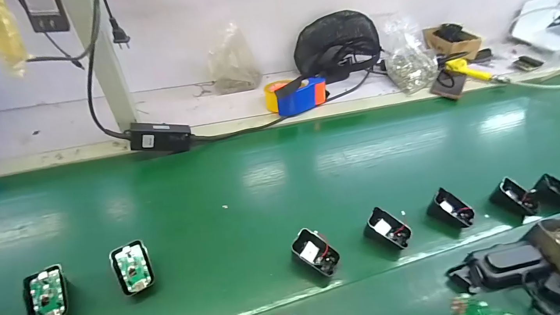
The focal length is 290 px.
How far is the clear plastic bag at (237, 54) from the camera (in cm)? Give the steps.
Opposite edges: (227, 25), (256, 88)
Actual span ~ 19.5 cm
Span in the image = sqrt((256 - 227)**2 + (88 - 25)**2) = 69 px
Distance = focal length * actual span / span in the image = 290 * 19.5 / 69 = 82.0 cm
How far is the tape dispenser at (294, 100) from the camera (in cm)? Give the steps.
Opposite edges: (265, 100), (328, 94)
Actual span ~ 16.7 cm
Span in the image = sqrt((328 - 265)**2 + (100 - 94)**2) = 63 px
Distance = focal length * actual span / span in the image = 290 * 16.7 / 63 = 76.9 cm
